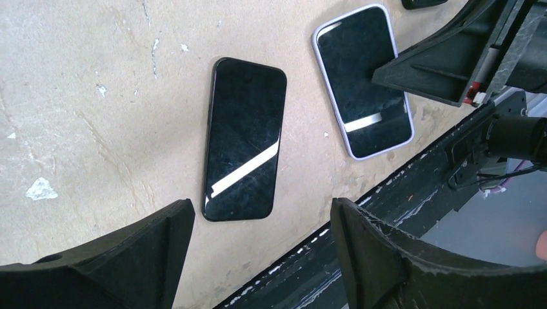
closer to fingertips, the phone at (249, 84) vs the smooth white case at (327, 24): phone
